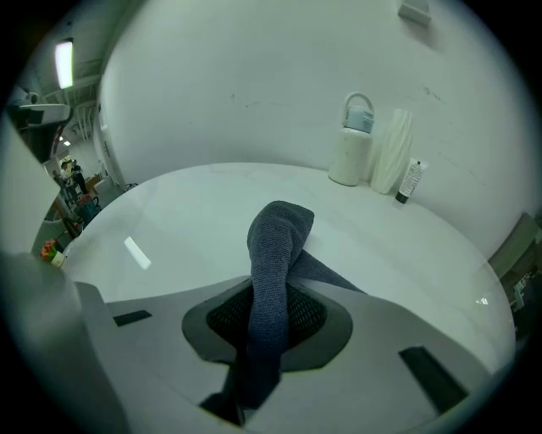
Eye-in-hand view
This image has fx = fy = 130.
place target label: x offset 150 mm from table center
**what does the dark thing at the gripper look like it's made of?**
It looks like soft woven or knitted fabric.

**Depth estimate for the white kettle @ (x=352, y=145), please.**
Depth: 23.0 centimeters.

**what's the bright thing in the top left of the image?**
It's a lit ceiling light.

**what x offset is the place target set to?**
The x offset is set to 150 mm.

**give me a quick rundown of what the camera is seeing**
A fisheye view over a glossy white round-edged table against a white wall, with a dark cloth at the gripper in the foreground. A few pale containers stand together at the back right of the table. Off to the left there's a cluttered room with a ceiling light on.

